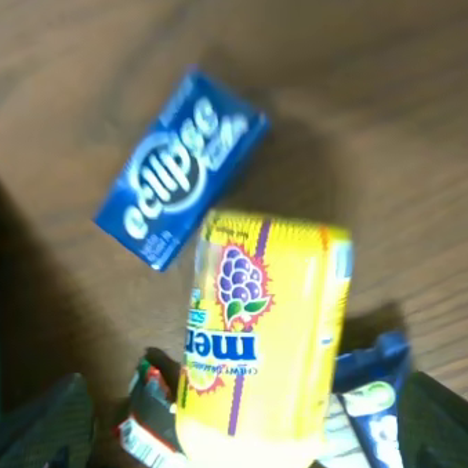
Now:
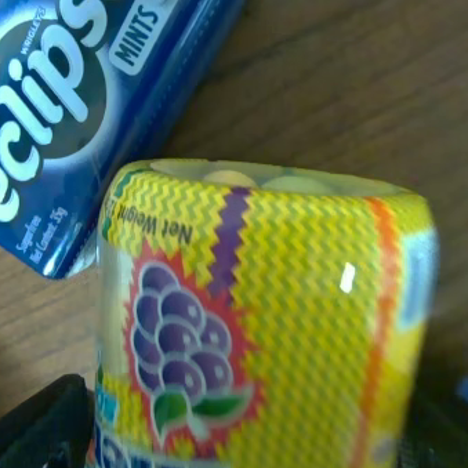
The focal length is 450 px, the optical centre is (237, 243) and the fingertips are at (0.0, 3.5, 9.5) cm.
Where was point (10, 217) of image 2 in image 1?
[141, 236]
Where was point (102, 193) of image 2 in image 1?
[192, 226]
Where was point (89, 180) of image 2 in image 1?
[186, 219]
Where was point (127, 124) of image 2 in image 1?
[208, 193]
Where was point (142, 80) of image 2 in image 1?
[217, 173]
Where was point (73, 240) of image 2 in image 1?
[172, 250]
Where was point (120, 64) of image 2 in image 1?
[209, 165]
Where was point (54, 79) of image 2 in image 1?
[175, 169]
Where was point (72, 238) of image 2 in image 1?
[172, 248]
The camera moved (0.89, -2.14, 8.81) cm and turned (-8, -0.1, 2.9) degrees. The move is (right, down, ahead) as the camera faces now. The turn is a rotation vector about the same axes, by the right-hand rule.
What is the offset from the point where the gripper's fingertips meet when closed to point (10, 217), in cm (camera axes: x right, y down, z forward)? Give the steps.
Same point in image 1: (141, 236)
Lens distortion: small
Corrected for the turn = (141, 236) rotated by (8, 0.1, -2.9) degrees = (139, 178)
Shift in x = 139 - 10 = 129 px
Pixels from centre = 139 - 237 = -98 px
Depth = (focal length * move right - pixels from centre * move ahead) / shift = (450 * 0.89 - (-98) * 8.81) / 129 = (400.5 - (-863.38)) / 129 = 1263.88 / 129 = 9.8 cm
Right of the camera = (x - centre x) * depth / focal length = (10 - 237) * 9.8 / 450 = -4.9 cm
Down from the camera = (y - centre y) * depth / focal length = (217 - 243) * 9.8 / 450 = -0.6 cm
From the fingertips = (right, down, depth) - fingertips = (-4.9, -0.6, 9.8) - (0.0, 3.5, 9.5) = (-4.9, -4.1, 0.3) cm
Would the fingertips close on that exact spot? no
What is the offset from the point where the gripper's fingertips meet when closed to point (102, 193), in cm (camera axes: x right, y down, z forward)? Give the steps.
Same point in image 1: (192, 226)
Lens distortion: small
Corrected for the turn = (192, 226) rotated by (8, 0.1, -2.9) degrees = (190, 165)
Shift in x = 190 - 102 = 88 px
Pixels from centre = 190 - 237 = -47 px
Depth = (focal length * move right - pixels from centre * move ahead) / shift = (450 * 0.89 - (-47) * 8.81) / 88 = (400.5 - (-414.07)) / 88 = 814.57 / 88 = 9.3 cm
Right of the camera = (x - centre x) * depth / focal length = (102 - 237) * 9.3 / 450 = -2.8 cm
Down from the camera = (y - centre y) * depth / focal length = (193 - 243) * 9.3 / 450 = -1.0 cm
From the fingertips = (right, down, depth) - fingertips = (-2.8, -1.0, 9.3) - (0.0, 3.5, 9.5) = (-2.8, -4.5, -0.2) cm
Would the fingertips close on that exact spot? no
